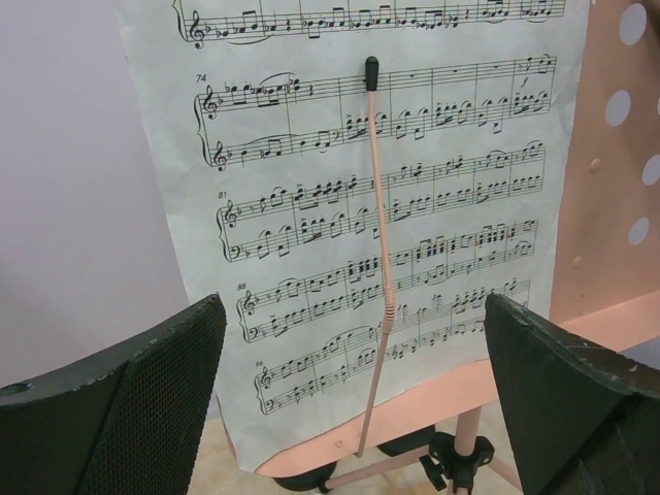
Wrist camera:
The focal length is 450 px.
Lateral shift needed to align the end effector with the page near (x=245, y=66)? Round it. Estimate: 4 centimetres left.
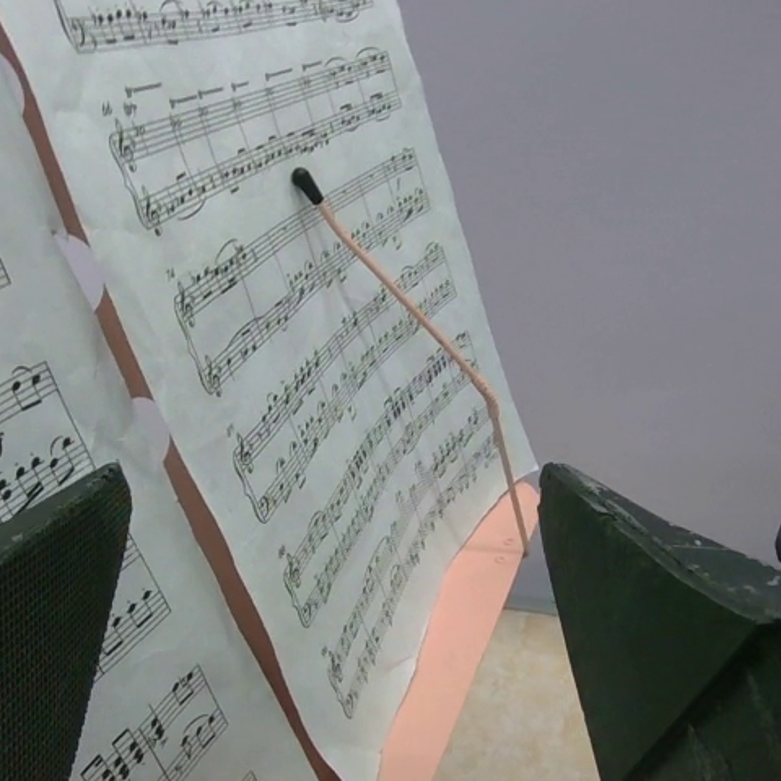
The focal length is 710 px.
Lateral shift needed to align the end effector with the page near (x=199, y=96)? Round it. Estimate: 4 centimetres left.
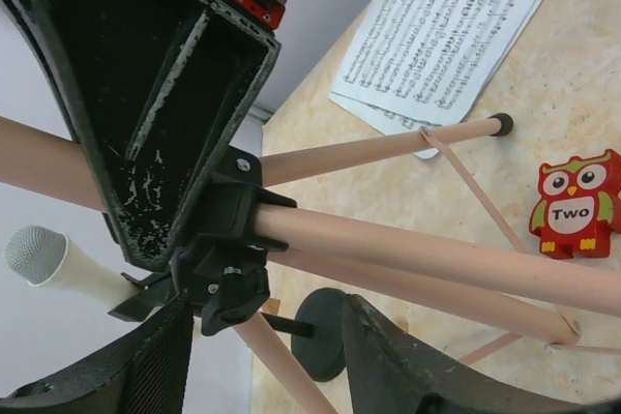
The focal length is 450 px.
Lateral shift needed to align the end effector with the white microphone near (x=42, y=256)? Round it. Estimate: 18 centimetres left.
